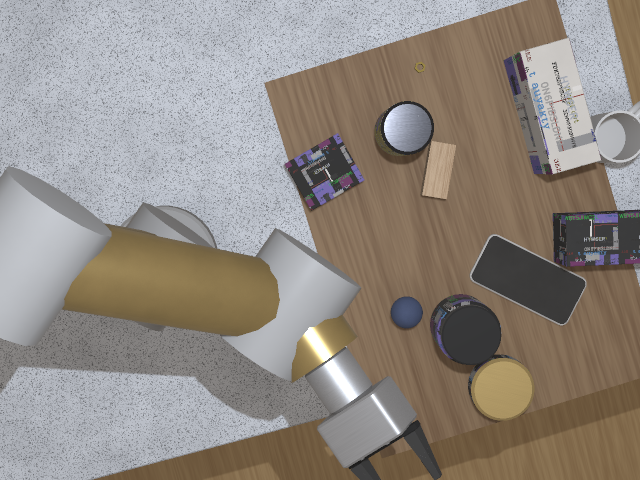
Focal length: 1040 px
Tell me the distance from the camera to the jar at (465,329).
(a) 238 cm (b) 131 cm
Answer: b
For this image, determine the depth of the box at (552,108).
(a) 58 cm (b) 86 cm (c) 129 cm
Answer: c
Compute the norm of the vector from the ball at (406,312) to the point at (60,166).
(a) 105 cm (b) 50 cm
Answer: b
Could you check if the point at (110,476) is closer to the camera than 98 cm?
(a) Yes (b) No
Answer: b
